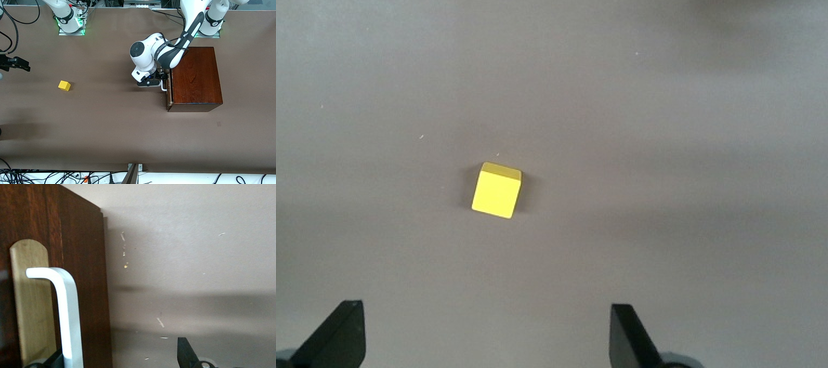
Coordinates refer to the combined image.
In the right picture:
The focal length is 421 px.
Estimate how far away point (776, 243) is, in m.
0.557
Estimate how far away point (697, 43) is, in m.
0.502
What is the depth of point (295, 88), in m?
0.522
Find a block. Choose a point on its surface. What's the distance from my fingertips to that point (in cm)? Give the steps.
Where the fingertips would meet: pixel (491, 314), depth ≈ 16.4 cm
Block: pixel (496, 188), depth ≈ 49.9 cm
Forward = object depth - fingertip depth = 49.9 - 16.4 = 33.5 cm
Right of the fingertips ≈ -1.6 cm
Down from the fingertips ≈ -2.8 cm
Straight-line distance = √(forward² + right² + down²) = √(33.5² + (-1.6)² + (-2.8)²) = 33.7 cm
